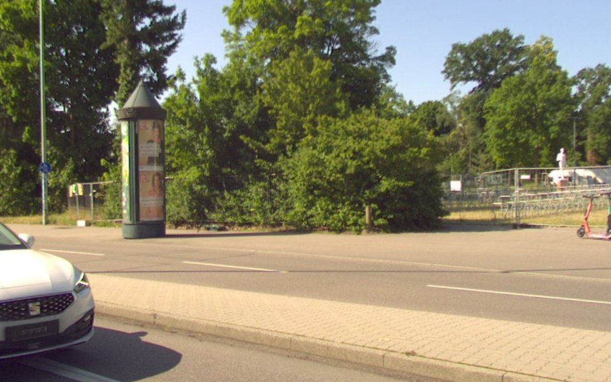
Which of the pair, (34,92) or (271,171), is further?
(34,92)

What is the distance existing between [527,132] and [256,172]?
2314 inches

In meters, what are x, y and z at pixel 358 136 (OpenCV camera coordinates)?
(1.79, -1.82, 22.69)

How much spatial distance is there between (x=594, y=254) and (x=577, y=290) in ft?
18.4

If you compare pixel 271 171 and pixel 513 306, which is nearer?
pixel 513 306

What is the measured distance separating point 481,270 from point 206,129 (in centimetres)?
1460

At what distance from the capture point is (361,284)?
1127cm

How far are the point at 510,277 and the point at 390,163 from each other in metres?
9.90

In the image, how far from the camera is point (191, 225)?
85.6 ft

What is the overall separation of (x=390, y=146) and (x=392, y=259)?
7.18 metres

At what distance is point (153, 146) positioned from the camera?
21.6 m

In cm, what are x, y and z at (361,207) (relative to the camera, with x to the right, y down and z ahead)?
(188, 57, 2231)

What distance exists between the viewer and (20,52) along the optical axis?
3604 cm

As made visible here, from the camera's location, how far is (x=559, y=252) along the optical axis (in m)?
16.2

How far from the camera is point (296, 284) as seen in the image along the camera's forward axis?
11.1 meters

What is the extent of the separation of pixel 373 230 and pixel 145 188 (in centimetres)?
780

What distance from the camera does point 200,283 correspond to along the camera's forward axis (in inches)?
442

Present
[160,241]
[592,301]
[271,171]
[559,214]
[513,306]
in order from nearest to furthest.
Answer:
1. [513,306]
2. [592,301]
3. [160,241]
4. [271,171]
5. [559,214]

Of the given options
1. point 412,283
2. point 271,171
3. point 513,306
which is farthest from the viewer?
point 271,171

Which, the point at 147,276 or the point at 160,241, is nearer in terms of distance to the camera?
the point at 147,276

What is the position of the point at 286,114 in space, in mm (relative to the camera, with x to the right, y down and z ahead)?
(-714, -2714, 23501)

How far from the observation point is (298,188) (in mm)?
22680

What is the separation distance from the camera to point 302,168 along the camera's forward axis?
76.2 feet
